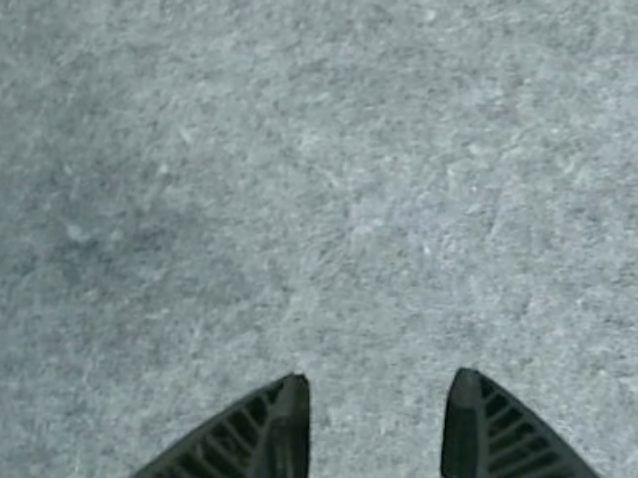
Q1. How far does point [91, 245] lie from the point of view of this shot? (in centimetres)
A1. about 28.2 centimetres

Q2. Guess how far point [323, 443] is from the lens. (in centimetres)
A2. about 25.8 centimetres

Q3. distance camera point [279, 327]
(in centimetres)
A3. about 26.5 centimetres

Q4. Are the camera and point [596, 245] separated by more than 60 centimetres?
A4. no

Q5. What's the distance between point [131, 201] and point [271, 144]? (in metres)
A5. about 0.057 metres

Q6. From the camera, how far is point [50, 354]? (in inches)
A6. about 11.0 inches

